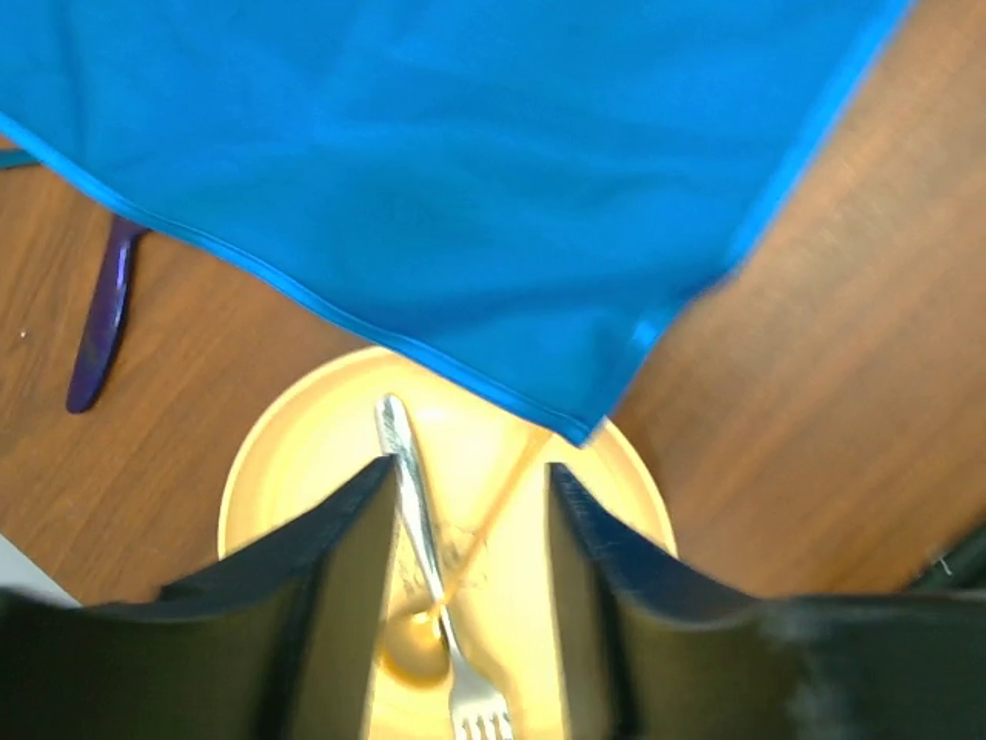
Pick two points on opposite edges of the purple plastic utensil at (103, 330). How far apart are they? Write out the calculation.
Actual size ≈ 9.7 cm
Edge pixels: (82, 412), (131, 222)
Size in pixels = √((131 - 82)² + (412 - 222)²) = 196 px
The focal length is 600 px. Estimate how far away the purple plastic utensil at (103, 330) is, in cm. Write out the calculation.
Distance = focal length × actual size / size in pixels = 600 × 9.7 / 196 = 29.7 cm
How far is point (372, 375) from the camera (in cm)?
25.6
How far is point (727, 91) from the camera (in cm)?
23.2
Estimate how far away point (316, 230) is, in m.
0.263
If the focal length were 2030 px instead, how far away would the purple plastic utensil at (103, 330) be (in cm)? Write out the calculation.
Distance = focal length × actual size / size in pixels = 2030 × 9.7 / 196 = 100.5 cm
